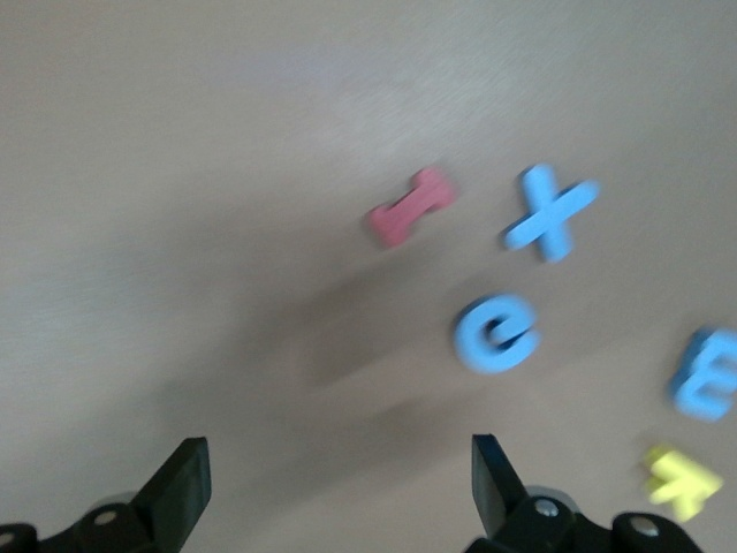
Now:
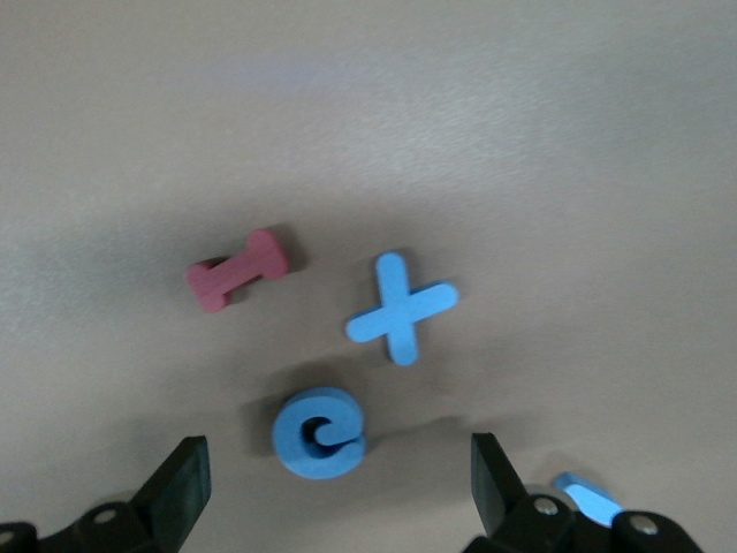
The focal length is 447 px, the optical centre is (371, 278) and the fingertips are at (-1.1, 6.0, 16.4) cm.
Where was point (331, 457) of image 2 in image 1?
[510, 349]
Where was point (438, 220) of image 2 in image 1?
[569, 131]
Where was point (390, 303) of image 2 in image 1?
[541, 209]
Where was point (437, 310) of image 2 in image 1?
[585, 204]
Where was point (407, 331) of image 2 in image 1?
[560, 228]
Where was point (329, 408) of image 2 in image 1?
[503, 308]
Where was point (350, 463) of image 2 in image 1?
[527, 350]
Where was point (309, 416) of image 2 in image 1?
[489, 317]
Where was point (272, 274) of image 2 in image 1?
[442, 203]
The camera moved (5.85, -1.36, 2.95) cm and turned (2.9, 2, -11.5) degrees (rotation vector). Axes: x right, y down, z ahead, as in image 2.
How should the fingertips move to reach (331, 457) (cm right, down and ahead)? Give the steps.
Match in image 1: (510, 349)
Lens distortion: small
Without the rotation = (510, 349) rotated by (-2.9, -2, 11.5) degrees = (475, 396)
Shift in x = 475 - 331 = 144 px
Pixels from centre = 475 - 371 = 104 px
Depth = (focal length × move right - pixels from centre × move ahead) / shift = (447 × 5.85 - 104 × 2.95) / 144 = (2614.95 - 306.8) / 144 = 2308.15 / 144 = 16.0 cm
Right of the camera = (x - centre x) × depth / focal length = (331 - 371) × 16.0 / 447 = -1.4 cm
Down from the camera = (y - centre y) × depth / focal length = (457 - 278) × 16.0 / 447 = 6.4 cm
From the fingertips = (right, down, depth) - fingertips = (-1.4, 6.4, 16.0) - (-1.1, 6.0, 16.4) = (-0.3, 0.4, -0.4) cm
Between the fingers? yes
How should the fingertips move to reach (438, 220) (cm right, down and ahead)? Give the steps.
Match in image 1: (569, 131)
Lens distortion: small
Without the rotation = (569, 131) rotated by (-2.9, -2, 11.5) degrees = (571, 197)
Shift in x = 571 - 438 = 133 px
Pixels from centre = 571 - 371 = 200 px
Depth = (focal length × move right - pixels from centre × move ahead) / shift = (447 × 5.85 - 200 × 2.95) / 133 = (2614.95 - 590) / 133 = 2024.95 / 133 = 15.2 cm
Right of the camera = (x - centre x) × depth / focal length = (438 - 371) × 15.2 / 447 = 2.3 cm
Down from the camera = (y - centre y) × depth / focal length = (220 - 278) × 15.2 / 447 = -2.0 cm
From the fingertips = (right, down, depth) - fingertips = (2.3, -2.0, 15.2) - (-1.1, 6.0, 16.4) = (3.4, -8.0, -1.2) cm
Between the fingers? no
